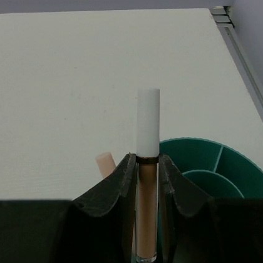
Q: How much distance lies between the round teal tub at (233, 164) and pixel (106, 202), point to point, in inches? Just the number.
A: 7.0
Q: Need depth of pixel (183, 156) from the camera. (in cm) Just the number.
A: 24.2
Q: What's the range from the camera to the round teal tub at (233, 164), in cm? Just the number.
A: 22.3
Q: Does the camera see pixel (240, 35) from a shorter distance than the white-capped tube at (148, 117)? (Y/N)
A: N
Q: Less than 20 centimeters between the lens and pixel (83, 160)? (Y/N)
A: N
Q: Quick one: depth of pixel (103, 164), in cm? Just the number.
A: 18.6
